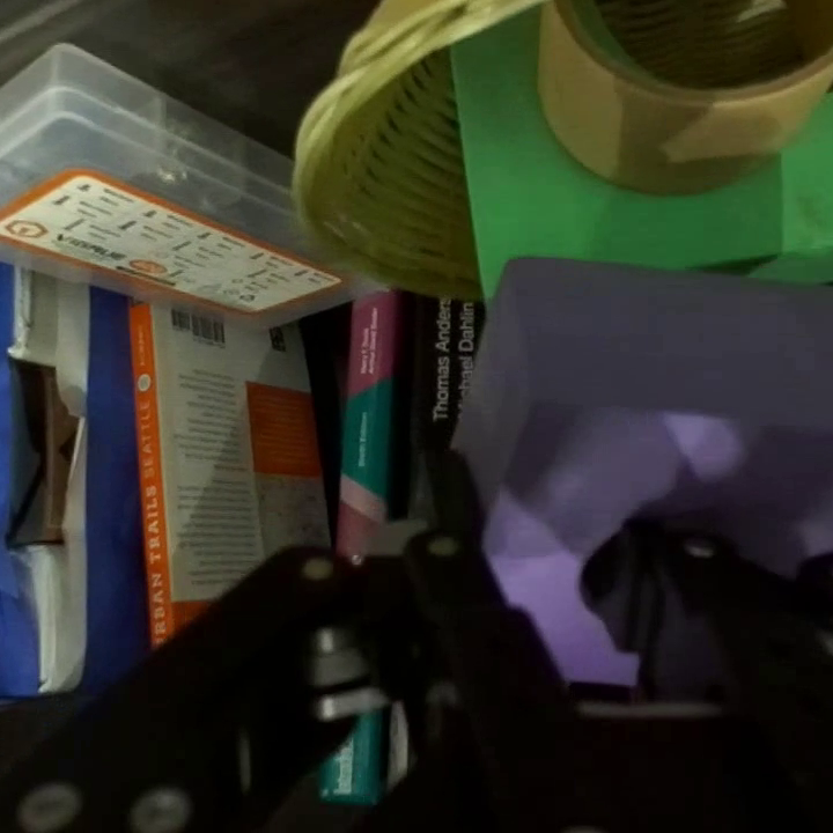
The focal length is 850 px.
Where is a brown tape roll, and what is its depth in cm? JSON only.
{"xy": [712, 56], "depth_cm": 21.3}
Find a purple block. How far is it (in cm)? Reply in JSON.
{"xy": [779, 414], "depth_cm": 12.2}
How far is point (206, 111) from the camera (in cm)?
26.7
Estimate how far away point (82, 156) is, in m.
0.245
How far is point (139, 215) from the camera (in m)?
0.281
